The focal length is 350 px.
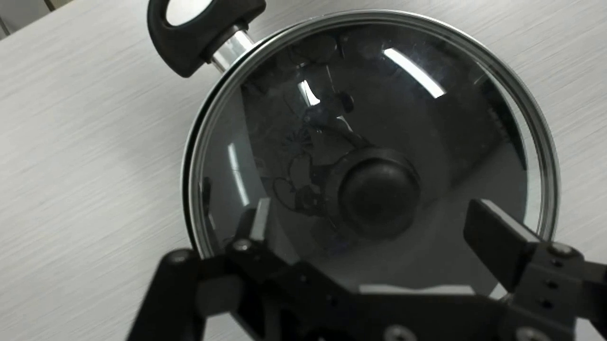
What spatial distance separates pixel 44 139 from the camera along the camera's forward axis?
0.326 meters

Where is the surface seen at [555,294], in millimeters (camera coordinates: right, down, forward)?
(63, 31, 88)

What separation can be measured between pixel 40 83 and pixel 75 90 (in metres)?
0.032

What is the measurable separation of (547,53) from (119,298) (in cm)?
48.5

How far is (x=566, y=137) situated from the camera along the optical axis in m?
0.353

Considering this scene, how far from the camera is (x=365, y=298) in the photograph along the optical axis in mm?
86

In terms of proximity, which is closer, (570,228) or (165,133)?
(165,133)

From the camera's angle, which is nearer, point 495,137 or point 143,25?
point 495,137

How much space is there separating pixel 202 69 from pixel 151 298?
0.905 feet

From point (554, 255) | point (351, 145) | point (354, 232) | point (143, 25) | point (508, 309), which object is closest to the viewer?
point (508, 309)

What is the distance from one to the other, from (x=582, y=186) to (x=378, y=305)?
37.9 cm

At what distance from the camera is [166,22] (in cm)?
22.9

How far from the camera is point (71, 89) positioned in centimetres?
32.5

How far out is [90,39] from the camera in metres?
0.323

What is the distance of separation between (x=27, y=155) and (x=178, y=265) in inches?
12.57

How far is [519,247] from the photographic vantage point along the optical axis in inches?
4.93

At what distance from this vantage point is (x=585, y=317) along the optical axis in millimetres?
116

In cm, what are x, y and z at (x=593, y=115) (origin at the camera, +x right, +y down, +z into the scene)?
(29.2, -5.7, 35.3)

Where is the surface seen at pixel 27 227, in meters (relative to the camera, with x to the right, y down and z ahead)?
(-0.263, 0.052, 0.330)

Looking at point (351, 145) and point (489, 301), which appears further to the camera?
point (351, 145)

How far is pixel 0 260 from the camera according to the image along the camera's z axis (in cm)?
33.1

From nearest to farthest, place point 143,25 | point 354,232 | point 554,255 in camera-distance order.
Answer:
point 554,255, point 354,232, point 143,25

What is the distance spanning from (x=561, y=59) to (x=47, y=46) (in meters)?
0.496
